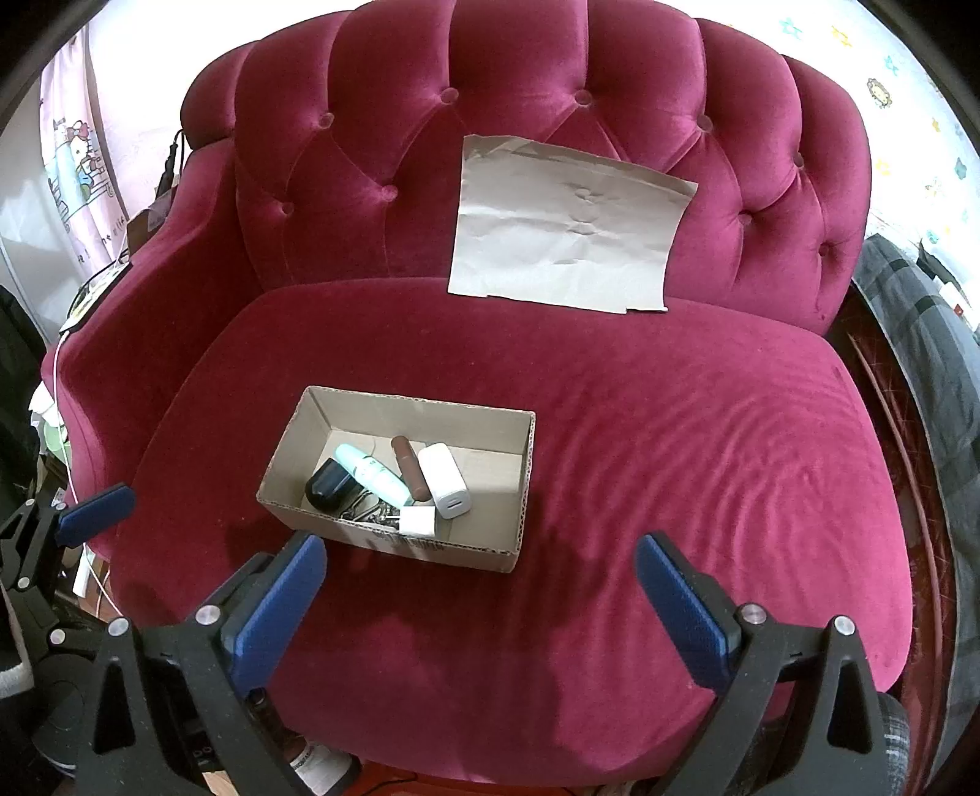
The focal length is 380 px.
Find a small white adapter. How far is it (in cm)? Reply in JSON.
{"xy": [451, 496], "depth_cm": 28.7}
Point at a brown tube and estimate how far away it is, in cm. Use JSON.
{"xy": [406, 460], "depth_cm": 32.4}
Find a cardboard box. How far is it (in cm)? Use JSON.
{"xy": [491, 443], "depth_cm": 34.2}
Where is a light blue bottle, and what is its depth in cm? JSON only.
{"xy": [365, 468], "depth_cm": 31.7}
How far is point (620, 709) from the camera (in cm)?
22.3
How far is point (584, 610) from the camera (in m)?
0.273
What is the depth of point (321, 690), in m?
0.232
